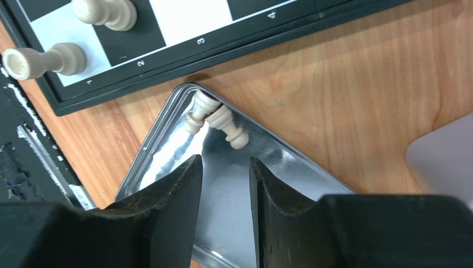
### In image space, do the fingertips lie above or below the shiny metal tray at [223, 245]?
above

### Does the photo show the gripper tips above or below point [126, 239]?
above

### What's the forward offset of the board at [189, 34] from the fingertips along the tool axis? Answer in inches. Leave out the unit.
1

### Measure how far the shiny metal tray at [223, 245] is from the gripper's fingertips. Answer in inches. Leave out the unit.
3

